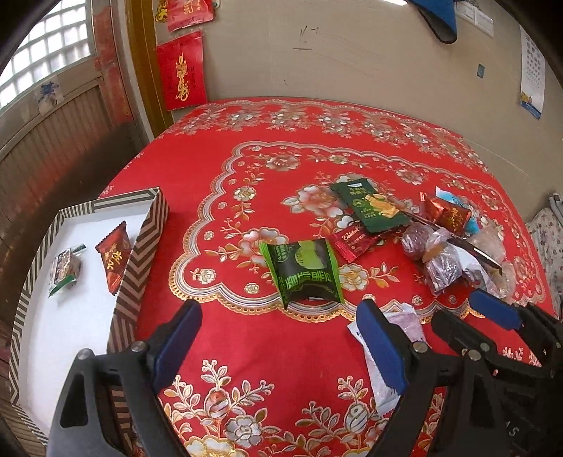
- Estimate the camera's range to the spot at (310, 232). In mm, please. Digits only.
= 216
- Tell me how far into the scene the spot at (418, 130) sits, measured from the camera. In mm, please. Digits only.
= 414
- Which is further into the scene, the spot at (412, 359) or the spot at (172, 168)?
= spot at (172, 168)
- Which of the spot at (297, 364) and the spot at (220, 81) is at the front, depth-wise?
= spot at (297, 364)
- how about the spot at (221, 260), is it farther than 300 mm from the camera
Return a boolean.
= false
